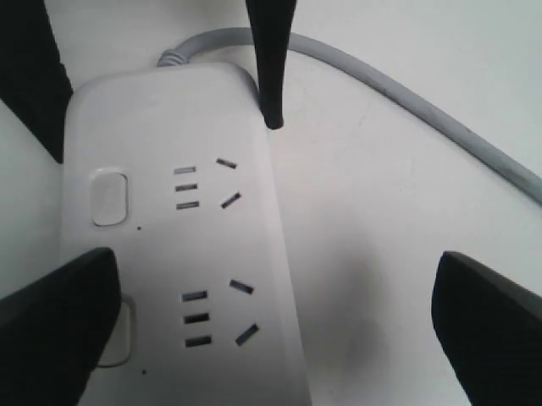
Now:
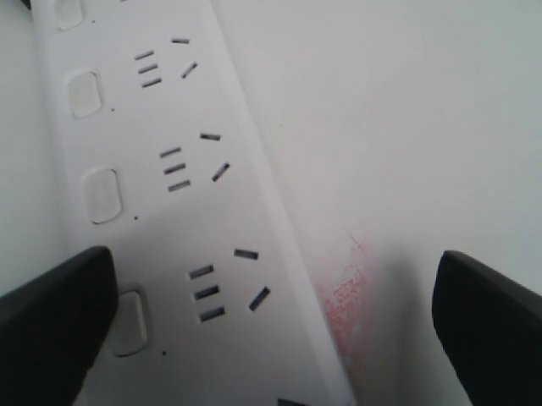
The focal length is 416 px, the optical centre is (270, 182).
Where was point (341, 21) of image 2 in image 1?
[413, 307]
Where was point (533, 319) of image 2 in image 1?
on the gripper
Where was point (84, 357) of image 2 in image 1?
on the gripper
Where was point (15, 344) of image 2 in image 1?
on the gripper
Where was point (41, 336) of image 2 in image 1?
on the gripper
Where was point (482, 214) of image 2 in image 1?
out of view
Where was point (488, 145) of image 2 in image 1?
out of view
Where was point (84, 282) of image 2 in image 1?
on the gripper
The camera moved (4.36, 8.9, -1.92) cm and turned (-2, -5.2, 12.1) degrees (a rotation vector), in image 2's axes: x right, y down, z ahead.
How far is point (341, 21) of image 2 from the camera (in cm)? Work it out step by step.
Same point in image 1: (413, 307)
Lens distortion: small
Without the rotation = (413, 307) rotated by (2, 5.2, -12.1) degrees = (478, 258)
Shift in y = 258 - 21 = 237 px
Pixels from centre = 258 - 182 = 76 px
Depth = (focal length * move down - pixels from centre * move ahead) / shift = (416 * 8.9 - 76 * (-1.92)) / 237 = (3702.4 - (-145.92)) / 237 = 3848.32 / 237 = 16.2 cm
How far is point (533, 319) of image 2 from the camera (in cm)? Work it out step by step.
Same point in image 1: it moves with the camera, so can't triangulate
Estimated depth ≈ 8.0 cm
